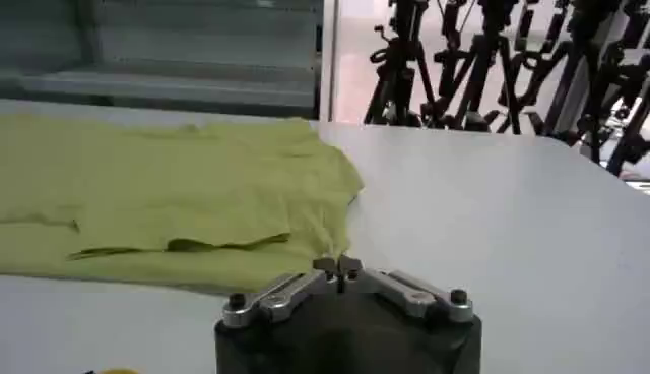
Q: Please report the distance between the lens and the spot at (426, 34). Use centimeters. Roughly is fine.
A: I'd say 129 centimeters.
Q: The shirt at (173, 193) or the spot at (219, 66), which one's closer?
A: The nearer one is the shirt at (173, 193).
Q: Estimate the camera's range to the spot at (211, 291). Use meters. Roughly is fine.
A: About 0.22 meters.
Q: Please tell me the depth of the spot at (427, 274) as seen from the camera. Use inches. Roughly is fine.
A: It's about 10 inches away.
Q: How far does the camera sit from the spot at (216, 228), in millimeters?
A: Roughly 268 millimeters from the viewpoint.
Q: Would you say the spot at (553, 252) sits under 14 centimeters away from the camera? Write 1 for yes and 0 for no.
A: 0
